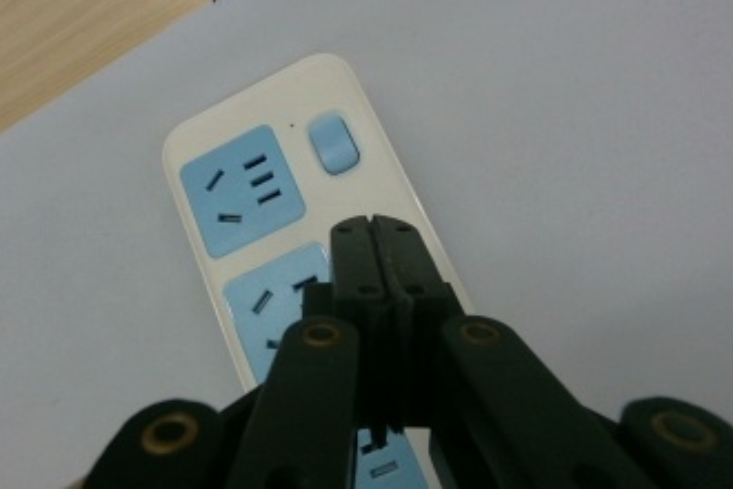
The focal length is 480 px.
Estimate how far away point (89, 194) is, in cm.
20.1
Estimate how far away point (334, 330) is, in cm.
7.4
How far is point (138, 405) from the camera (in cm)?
17.8
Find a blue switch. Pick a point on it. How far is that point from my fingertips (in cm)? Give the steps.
Where the fingertips would meet: pixel (372, 254), depth ≈ 11.4 cm
Blue switch: pixel (334, 143), depth ≈ 15.1 cm
Ahead = object depth - fingertip depth = 15.1 - 11.4 = 3.7 cm
Right of the fingertips ≈ -0.9 cm
Down from the fingertips ≈ -3.2 cm
Total distance = sqrt(ahead^2 + right^2 + down^2) = sqrt(3.7^2 + (-0.9)^2 + (-3.2)^2) = 5.0 cm
